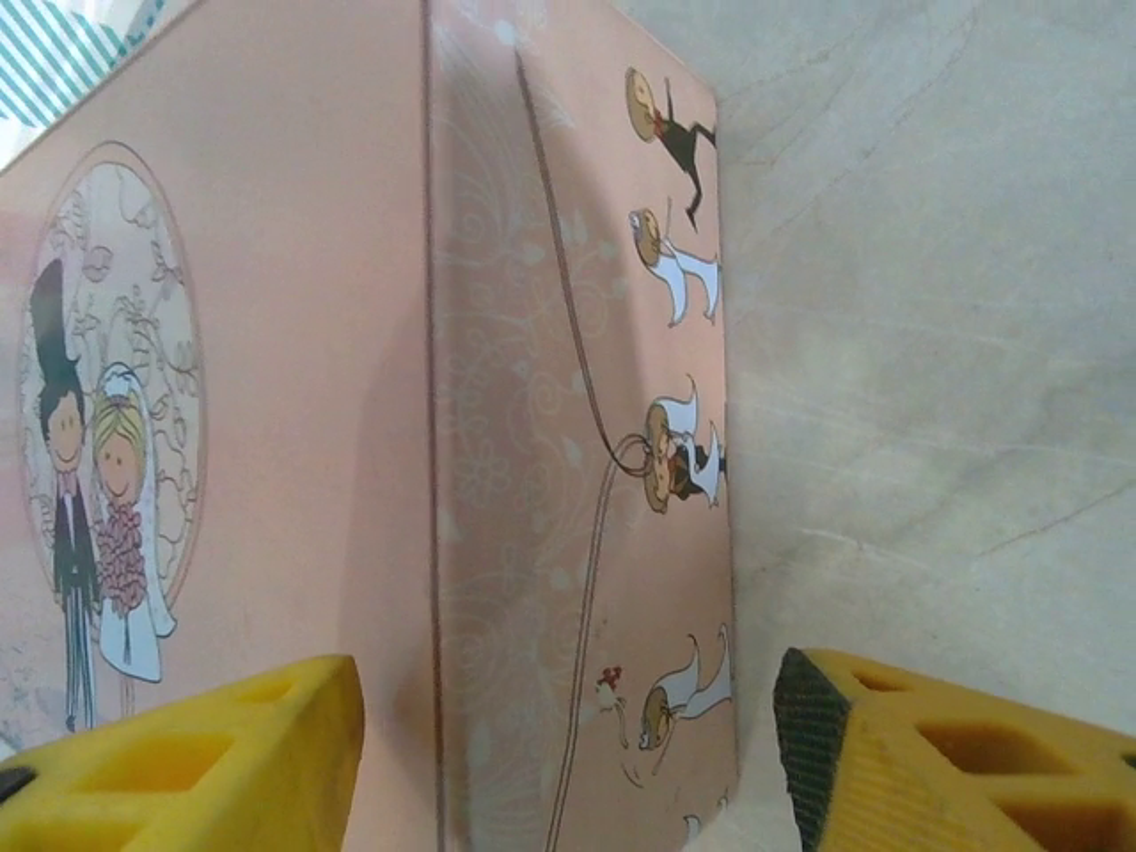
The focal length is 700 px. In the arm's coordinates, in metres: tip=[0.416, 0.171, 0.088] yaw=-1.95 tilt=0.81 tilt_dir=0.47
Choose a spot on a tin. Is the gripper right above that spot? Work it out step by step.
Tin: pixel (267, 355)
Where the gripper would land: (779, 600)
Error right in the image ≈ -0.054 m
Error up in the image ≈ 0.049 m
Image right, in the arm's axes = (cos(yaw), sin(yaw)) = (cos(-1.95), sin(-1.95)) = (-0.370, -0.929)
Image up, in the arm's axes = (-sin(yaw), cos(yaw)) = (0.929, -0.370)
Move = error right × image right + error up × image up = -0.054 × (-0.370, -0.929) + 0.049 × (0.929, -0.370) = (0.066, 0.032) m
Target = tip + move = (0.416, 0.171) + (0.066, 0.032) = (0.482, 0.203) m
Length of the move = √(0.066² + 0.032²) = 0.073 m
Lined up (within 0.02 m)? 0.073 ≥ 0.02, so no
